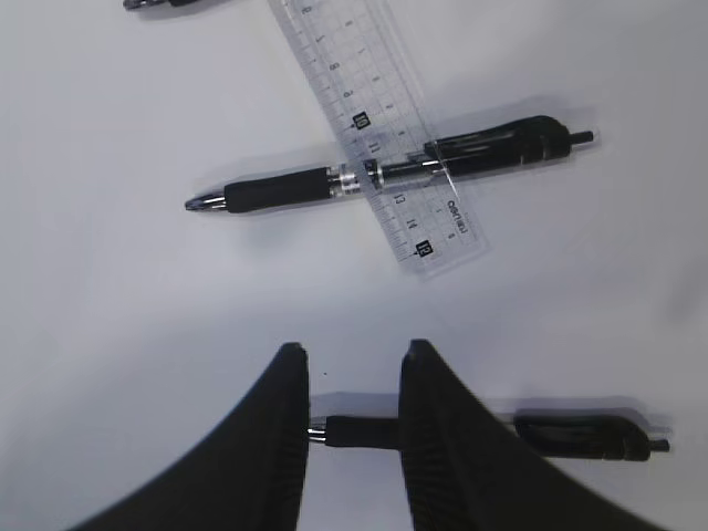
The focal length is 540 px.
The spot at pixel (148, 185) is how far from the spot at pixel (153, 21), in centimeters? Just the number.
5.9
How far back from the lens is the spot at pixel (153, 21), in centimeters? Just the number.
19.7
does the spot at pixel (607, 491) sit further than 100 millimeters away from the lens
yes
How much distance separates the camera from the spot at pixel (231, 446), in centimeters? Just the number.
7.8
